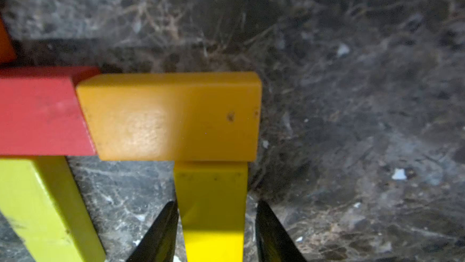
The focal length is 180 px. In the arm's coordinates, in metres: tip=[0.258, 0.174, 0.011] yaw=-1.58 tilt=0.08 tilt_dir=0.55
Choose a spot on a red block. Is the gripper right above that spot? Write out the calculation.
Red block: pixel (23, 117)
Spot straight below the gripper: (216, 207)
Offset right in the image ≈ -0.070 m
Offset up in the image ≈ 0.054 m
Image right, in the arm's axes = (cos(yaw), sin(yaw)) = (cos(-1.58), sin(-1.58)) = (-0.009, -1.000)
Image up, in the arm's axes = (-sin(yaw), cos(yaw)) = (1.000, -0.009)
Move = offset right * image right + offset up * image up = -0.070 * (-0.009, -1.000) + 0.054 * (1.000, -0.009) = (0.055, 0.070) m
Target = tip + move = (0.258, 0.174) + (0.055, 0.070) = (0.313, 0.244) m
Length of the move = sqrt(0.055^2 + 0.070^2) = 0.089 m
Lined up (within 0.02 m)? 0.089 >= 0.02, so no
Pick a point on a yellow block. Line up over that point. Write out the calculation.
Yellow block: pixel (211, 184)
Spot straight below the gripper: (216, 207)
Offset right in the image ≈ -0.001 m
Offset up in the image ≈ 0.027 m
Image right, in the arm's axes = (cos(yaw), sin(yaw)) = (cos(-1.58), sin(-1.58)) = (-0.009, -1.000)
Image up, in the arm's axes = (-sin(yaw), cos(yaw)) = (1.000, -0.009)
Move = offset right * image right + offset up * image up = -0.001 * (-0.009, -1.000) + 0.027 * (1.000, -0.009) = (0.027, 0.001) m
Target = tip + move = (0.258, 0.174) + (0.027, 0.001) = (0.285, 0.175) m
Length of the move = sqrt(0.027^2 + 0.001^2) = 0.027 m
Lined up to begin with (within 0.02 m)? 0.027 >= 0.02, so no
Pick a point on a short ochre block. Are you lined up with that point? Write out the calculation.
Short ochre block: pixel (179, 117)
Spot straight below the gripper: (216, 207)
Offset right in the image ≈ -0.013 m
Offset up in the image ≈ 0.055 m
Image right, in the arm's axes = (cos(yaw), sin(yaw)) = (cos(-1.58), sin(-1.58)) = (-0.009, -1.000)
Image up, in the arm's axes = (-sin(yaw), cos(yaw)) = (1.000, -0.009)
Move = offset right * image right + offset up * image up = -0.013 * (-0.009, -1.000) + 0.055 * (1.000, -0.009) = (0.055, 0.013) m
Target = tip + move = (0.258, 0.174) + (0.055, 0.013) = (0.313, 0.187) m
Length of the move = sqrt(0.055^2 + 0.013^2) = 0.057 m
Lined up (within 0.02 m)? 0.057 >= 0.02, so no
